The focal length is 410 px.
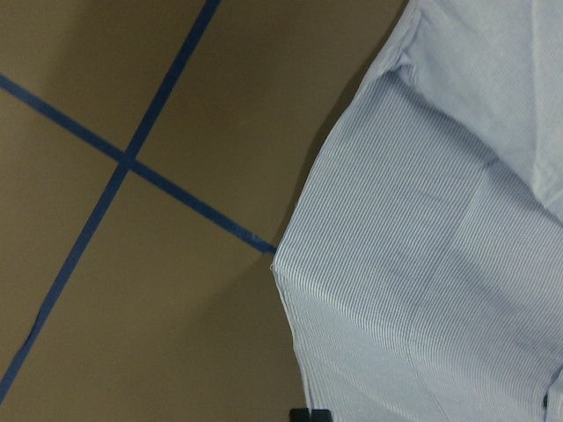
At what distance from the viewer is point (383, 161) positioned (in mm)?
323

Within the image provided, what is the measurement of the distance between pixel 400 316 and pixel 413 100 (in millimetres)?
172

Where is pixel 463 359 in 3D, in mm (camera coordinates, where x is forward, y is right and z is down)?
(329, 146, 118)

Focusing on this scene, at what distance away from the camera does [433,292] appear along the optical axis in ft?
1.093

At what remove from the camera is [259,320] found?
0.349m

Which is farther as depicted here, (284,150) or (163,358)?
(163,358)

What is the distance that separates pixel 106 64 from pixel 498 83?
30.6 cm

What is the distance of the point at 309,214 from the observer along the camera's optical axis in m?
0.333

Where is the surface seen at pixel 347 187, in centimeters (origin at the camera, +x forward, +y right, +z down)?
(32.8, 5.3, -2.1)

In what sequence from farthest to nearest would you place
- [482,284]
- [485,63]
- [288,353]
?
[288,353] → [482,284] → [485,63]

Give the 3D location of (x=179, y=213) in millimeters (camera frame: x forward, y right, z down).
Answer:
(341, -86, 0)

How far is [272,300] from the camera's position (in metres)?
0.346

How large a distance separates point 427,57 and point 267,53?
0.123 meters

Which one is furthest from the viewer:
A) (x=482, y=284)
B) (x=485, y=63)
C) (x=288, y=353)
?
(x=288, y=353)

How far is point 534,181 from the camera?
1.040 feet

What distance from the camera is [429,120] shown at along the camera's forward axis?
31.7cm

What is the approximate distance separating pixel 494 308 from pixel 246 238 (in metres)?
0.210

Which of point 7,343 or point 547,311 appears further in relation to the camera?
point 7,343

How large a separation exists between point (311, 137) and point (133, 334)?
0.227 metres

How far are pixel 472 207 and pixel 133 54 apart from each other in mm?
295

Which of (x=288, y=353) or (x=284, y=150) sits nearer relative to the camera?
(x=284, y=150)

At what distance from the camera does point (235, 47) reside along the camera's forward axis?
320mm

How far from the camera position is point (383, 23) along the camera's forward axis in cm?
31.2
